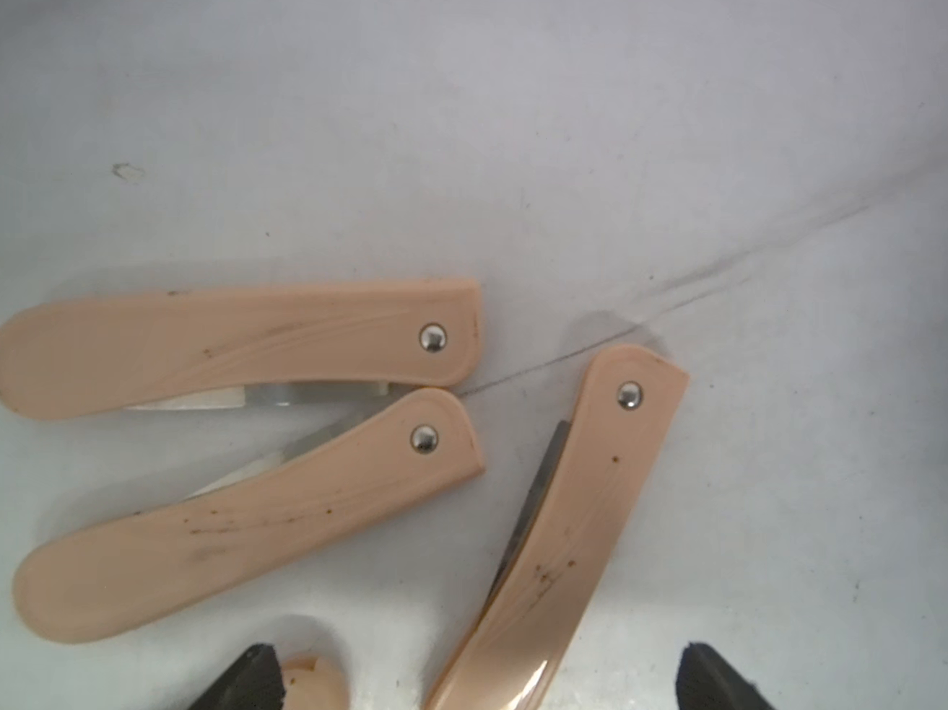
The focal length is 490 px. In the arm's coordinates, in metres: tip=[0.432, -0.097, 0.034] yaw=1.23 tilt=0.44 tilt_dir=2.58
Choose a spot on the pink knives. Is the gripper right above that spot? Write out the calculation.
Pink knives: at (239, 345)
Going straight down, the gripper lands at: (463, 638)
Error right in the image ≈ -0.045 m
Error up in the image ≈ 0.059 m
Image right, in the arm's axes = (cos(yaw), sin(yaw)) = (cos(1.23), sin(1.23)) = (0.334, 0.942)
Image up, in the arm's axes = (-sin(yaw), cos(yaw)) = (-0.942, 0.334)
Move = error right × image right + error up × image up = -0.045 × (0.334, 0.942) + 0.059 × (-0.942, 0.334) = (-0.071, -0.023) m
Target = tip + move = (0.432, -0.097) + (-0.071, -0.023) = (0.361, -0.120) m
Length of the move = √((-0.071)² + (-0.023)²) = 0.075 m
Lined up (within 0.02 m)? 0.075 ≥ 0.02, so no
